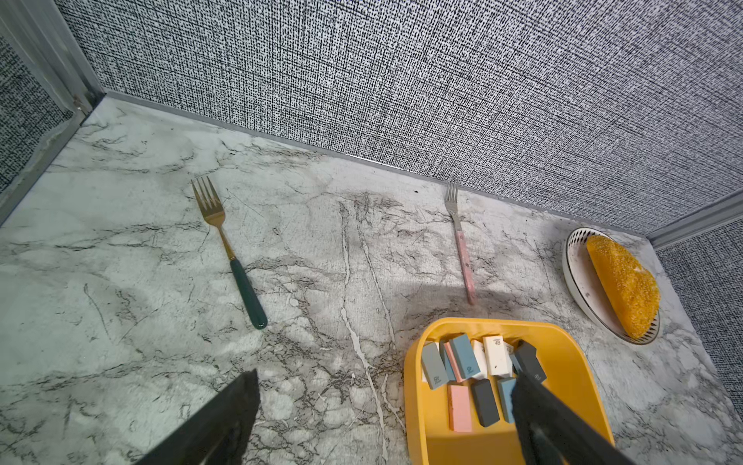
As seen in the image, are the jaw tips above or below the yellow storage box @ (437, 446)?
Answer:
In the image, the jaw tips are above the yellow storage box @ (437, 446).
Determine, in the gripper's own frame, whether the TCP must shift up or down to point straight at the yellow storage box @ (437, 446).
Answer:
To aim directly at the yellow storage box @ (437, 446), the end effector must shift, in its own frame, down.
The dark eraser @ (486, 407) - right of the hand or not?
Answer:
yes
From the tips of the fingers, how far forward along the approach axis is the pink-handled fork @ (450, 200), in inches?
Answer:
Something like 14.8 in.
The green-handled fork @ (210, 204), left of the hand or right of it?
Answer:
I'm going with left.
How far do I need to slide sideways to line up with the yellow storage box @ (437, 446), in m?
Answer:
About 0.064 m to the right, I think.
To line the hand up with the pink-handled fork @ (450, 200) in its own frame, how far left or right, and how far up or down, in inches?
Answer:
In gripper coordinates, pointing the fingers straight at the pink-handled fork @ (450, 200) calls for a shift of 5.0 in to the right and 2.7 in down.
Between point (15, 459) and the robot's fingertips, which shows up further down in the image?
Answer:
In the image, point (15, 459) appears further down.
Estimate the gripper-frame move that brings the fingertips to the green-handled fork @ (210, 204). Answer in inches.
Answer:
Move the gripper 8.3 in to the left, 1.0 in down and 9.6 in forward.
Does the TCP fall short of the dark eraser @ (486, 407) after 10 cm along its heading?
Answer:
yes
